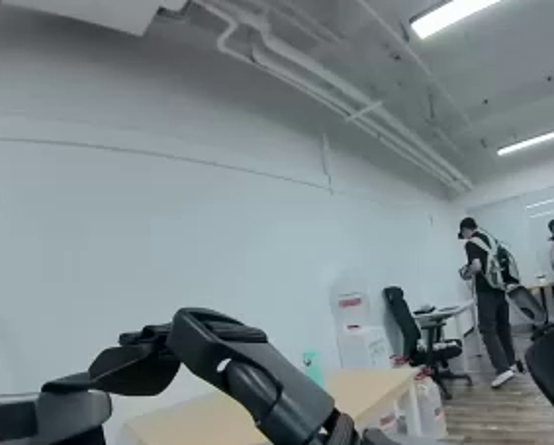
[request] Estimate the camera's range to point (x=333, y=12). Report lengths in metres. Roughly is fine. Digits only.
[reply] 2.9
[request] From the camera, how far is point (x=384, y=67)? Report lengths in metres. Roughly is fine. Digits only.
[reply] 3.6
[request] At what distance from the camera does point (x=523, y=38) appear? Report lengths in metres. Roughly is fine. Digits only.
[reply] 2.8
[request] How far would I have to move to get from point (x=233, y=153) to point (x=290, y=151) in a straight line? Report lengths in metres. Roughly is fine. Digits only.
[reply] 0.6
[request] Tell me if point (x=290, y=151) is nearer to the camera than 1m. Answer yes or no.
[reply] No
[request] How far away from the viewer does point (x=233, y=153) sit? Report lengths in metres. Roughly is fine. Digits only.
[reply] 2.3
